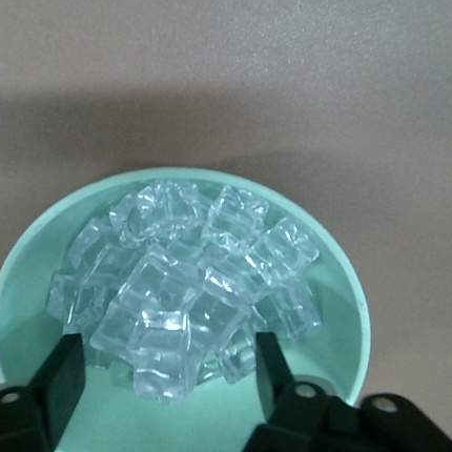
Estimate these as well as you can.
**Question:** Does going left move the gripper toward the pale green bowl at pixel (x=216, y=419)? True or false?
**Answer:** false

**Question:** As pictured, are the gripper fingers to the right or the left of the ice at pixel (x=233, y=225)?
**Answer:** left

**Question:** To be placed on the pale green bowl at pixel (x=216, y=419), does the ice have to go down or up in the frame?
**Answer:** down

